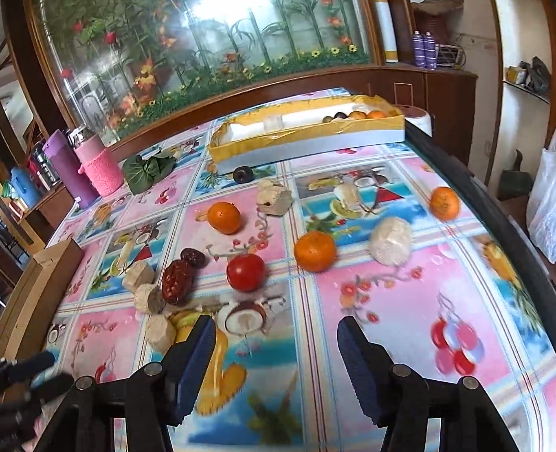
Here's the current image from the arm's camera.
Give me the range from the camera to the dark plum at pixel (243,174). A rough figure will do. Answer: 13in
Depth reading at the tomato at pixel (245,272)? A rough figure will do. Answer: 7in
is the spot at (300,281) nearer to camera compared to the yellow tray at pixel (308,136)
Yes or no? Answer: yes
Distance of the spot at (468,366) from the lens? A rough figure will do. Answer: 4in
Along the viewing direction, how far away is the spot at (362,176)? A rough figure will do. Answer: 11in
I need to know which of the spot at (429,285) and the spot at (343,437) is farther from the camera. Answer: the spot at (429,285)
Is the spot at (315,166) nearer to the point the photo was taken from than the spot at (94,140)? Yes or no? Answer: yes
